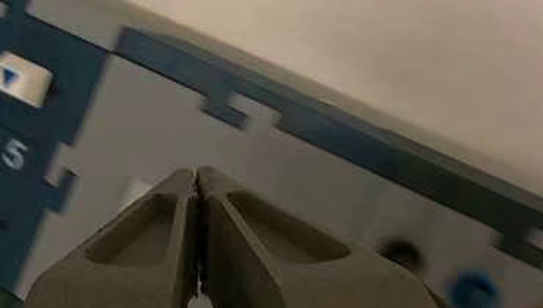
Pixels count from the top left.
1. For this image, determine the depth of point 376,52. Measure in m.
Approximately 0.284 m.
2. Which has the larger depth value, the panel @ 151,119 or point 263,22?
Point 263,22, by depth.
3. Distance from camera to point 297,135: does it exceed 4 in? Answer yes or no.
Yes.
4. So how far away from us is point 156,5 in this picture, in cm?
It's about 29.3 cm away.
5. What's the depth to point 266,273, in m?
That's 0.087 m.
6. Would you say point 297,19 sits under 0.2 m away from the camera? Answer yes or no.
No.
